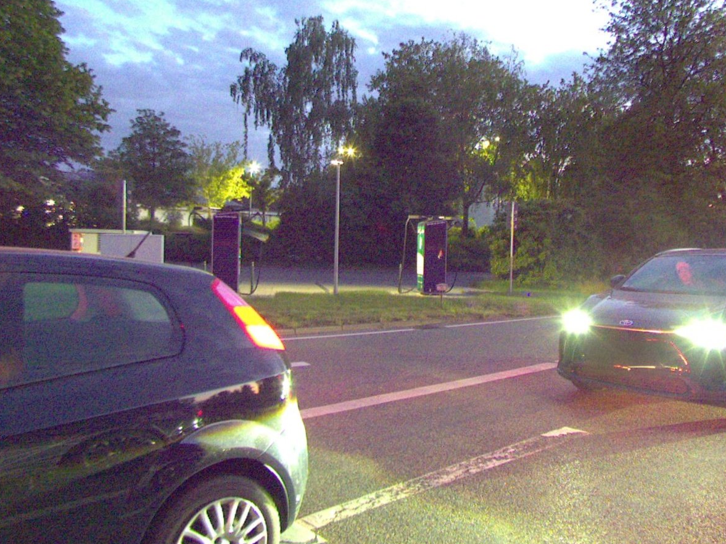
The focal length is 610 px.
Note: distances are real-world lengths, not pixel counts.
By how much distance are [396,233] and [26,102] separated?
21.8m

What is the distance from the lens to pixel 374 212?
118ft

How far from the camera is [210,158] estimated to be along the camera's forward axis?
68.1 meters

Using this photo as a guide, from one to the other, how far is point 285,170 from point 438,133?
30.4 ft

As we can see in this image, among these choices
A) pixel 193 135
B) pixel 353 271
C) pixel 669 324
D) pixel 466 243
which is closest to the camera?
pixel 669 324

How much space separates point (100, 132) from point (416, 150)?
761 inches

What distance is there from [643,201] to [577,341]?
2470cm

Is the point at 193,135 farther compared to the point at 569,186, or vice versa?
the point at 193,135

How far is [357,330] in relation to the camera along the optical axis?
11562mm

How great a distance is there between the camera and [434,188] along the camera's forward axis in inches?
1475

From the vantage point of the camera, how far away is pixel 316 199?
3503 centimetres

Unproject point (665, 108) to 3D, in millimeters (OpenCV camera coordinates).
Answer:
(16380, -8567, 33302)

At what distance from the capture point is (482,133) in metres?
43.7

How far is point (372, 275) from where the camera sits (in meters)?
31.5

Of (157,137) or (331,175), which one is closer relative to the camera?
(331,175)

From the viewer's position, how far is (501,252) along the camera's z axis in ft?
79.0

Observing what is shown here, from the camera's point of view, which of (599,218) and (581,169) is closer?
(599,218)

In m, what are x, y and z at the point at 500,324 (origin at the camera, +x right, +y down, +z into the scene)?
(2.86, 1.04, 12.88)

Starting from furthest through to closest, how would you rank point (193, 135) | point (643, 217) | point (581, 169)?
point (193, 135) > point (581, 169) > point (643, 217)

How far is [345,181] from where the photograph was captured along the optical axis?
35.6 metres

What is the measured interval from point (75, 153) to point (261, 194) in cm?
3453

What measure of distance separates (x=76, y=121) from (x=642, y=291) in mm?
19507

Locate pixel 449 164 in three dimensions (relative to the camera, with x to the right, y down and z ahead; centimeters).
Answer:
(521, -620, 3670)
